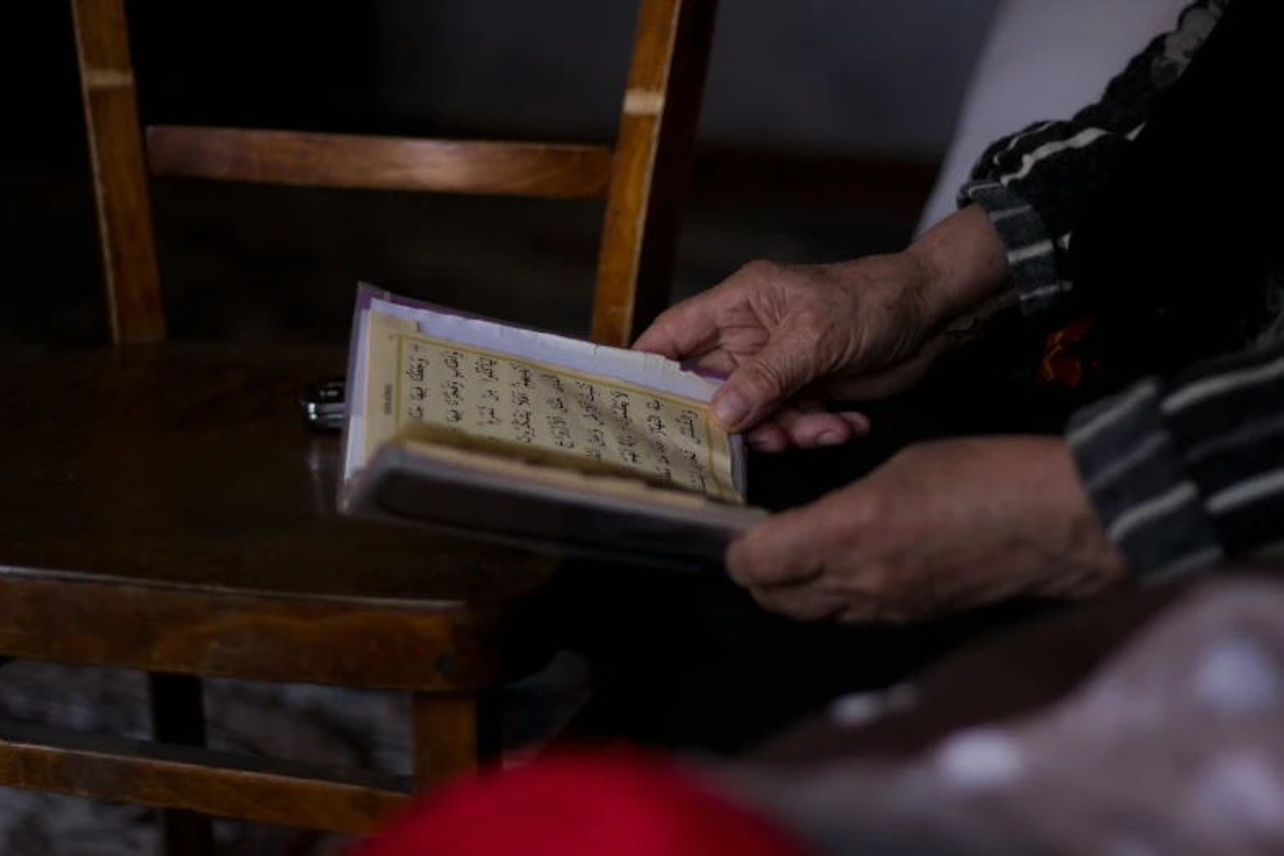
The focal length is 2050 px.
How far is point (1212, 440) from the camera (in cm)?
80.5
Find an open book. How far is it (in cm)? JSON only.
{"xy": [537, 440], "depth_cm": 98.0}
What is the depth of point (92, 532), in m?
0.991
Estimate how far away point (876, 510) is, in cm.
86.9
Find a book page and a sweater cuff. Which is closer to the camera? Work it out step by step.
Book page: pixel (540, 410), depth: about 102.1 cm
Sweater cuff: pixel (1142, 484), depth: about 81.2 cm
Comparison: 81.2 < 102.1
Closer to the camera: sweater cuff
